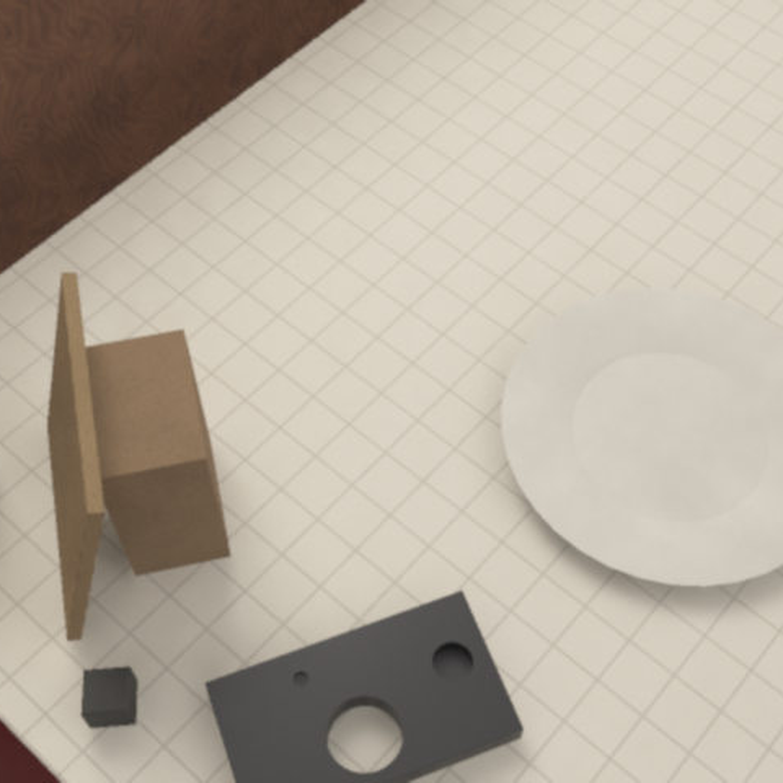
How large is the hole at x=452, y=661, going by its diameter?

2.3 cm

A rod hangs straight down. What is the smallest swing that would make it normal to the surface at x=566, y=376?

18°

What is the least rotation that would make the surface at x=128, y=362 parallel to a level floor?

0°

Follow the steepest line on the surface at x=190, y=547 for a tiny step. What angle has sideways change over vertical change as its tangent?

0°

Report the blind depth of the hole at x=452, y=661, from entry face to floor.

1.1 cm

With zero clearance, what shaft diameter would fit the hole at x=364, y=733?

4.3 cm

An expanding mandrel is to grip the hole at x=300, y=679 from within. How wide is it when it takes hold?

0.9 cm

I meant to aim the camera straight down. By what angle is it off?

32°

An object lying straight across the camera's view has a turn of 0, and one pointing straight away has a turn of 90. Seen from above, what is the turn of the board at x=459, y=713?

21°

